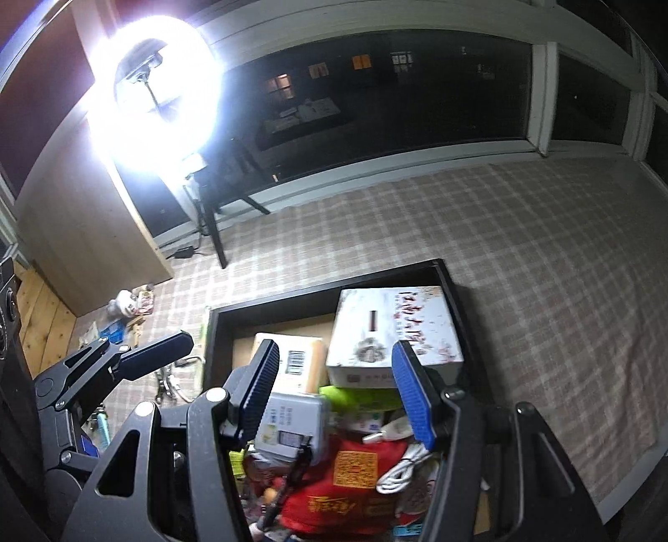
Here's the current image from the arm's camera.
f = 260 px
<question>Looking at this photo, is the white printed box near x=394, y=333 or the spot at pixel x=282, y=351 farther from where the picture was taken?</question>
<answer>The farther one is the spot at pixel x=282, y=351.</answer>
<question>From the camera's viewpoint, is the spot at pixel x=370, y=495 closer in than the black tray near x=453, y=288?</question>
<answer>Yes</answer>
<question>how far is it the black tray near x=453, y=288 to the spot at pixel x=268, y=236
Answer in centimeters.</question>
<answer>About 34.2 cm.</answer>
